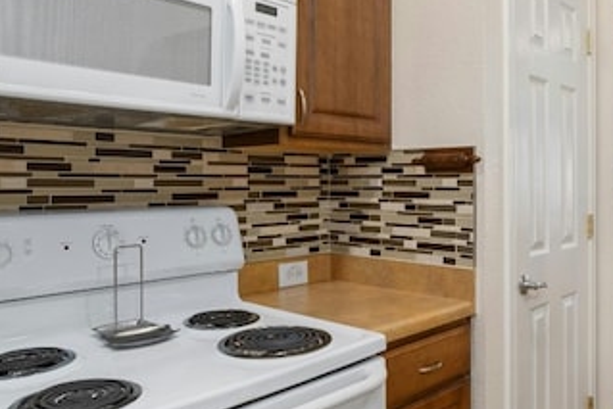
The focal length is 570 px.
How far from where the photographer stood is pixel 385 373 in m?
1.31

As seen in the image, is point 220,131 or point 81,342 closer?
point 81,342

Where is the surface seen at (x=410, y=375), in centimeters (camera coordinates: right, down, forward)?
(27, 44, 145)

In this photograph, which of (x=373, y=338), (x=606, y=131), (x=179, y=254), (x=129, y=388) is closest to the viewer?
(x=129, y=388)

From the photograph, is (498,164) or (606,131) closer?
(498,164)

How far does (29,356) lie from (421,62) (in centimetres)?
129

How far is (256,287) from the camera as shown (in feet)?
6.32

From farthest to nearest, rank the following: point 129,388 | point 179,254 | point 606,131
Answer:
point 606,131 → point 179,254 → point 129,388

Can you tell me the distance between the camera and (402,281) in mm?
1849

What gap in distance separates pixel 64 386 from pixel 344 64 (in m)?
1.12

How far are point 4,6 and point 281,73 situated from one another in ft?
2.00

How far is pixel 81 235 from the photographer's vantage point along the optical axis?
1474 millimetres

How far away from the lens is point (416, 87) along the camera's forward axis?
5.88 feet

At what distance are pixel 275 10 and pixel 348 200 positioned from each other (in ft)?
2.59

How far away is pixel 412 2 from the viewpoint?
5.92ft

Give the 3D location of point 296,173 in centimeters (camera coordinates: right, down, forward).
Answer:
(-2, -11, 206)

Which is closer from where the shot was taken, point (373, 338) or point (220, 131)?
point (373, 338)

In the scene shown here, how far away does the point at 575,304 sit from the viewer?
2050mm

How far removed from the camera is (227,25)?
1400mm

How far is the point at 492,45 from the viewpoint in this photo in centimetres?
162

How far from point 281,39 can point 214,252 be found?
626mm

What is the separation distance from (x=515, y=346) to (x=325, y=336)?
2.43 ft

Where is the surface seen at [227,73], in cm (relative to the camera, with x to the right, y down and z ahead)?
(-18, -31, 140)
